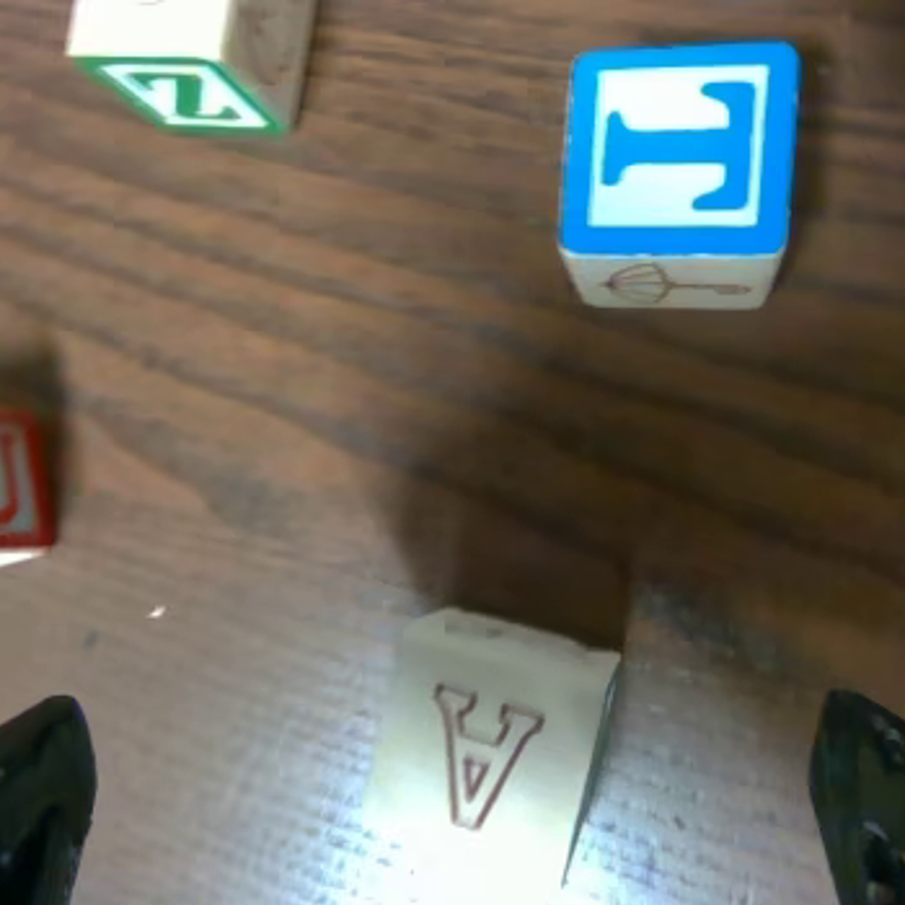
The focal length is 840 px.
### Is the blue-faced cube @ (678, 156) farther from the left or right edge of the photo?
Left.

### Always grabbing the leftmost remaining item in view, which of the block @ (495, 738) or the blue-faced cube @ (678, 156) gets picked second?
The blue-faced cube.

